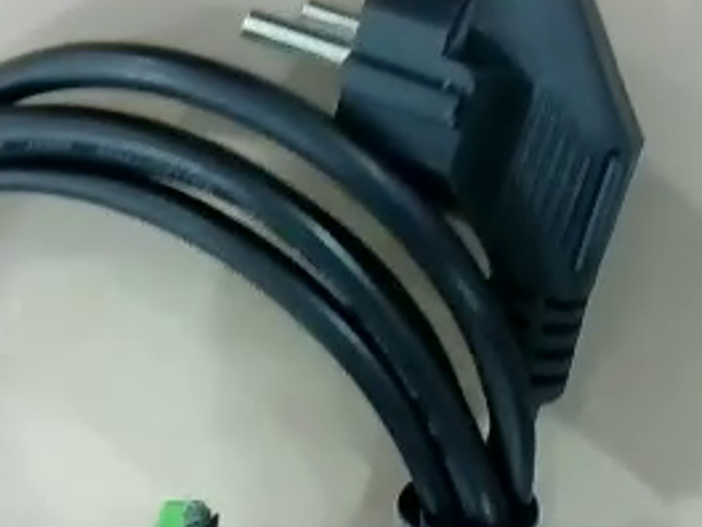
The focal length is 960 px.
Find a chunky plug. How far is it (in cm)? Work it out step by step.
Position in the image: (479, 70)
Opposite edges: (422, 189), (608, 42)
Size in the image = sqrt((608 - 422)^2 + (189 - 42)^2) = 237 px
Actual size ≈ 3.1 cm
Distance from the camera = focal length * actual size / size in the image = 960 * 3.1 / 237 = 12.6 cm
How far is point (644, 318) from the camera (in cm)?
15.6
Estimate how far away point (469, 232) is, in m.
0.132
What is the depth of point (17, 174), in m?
0.132
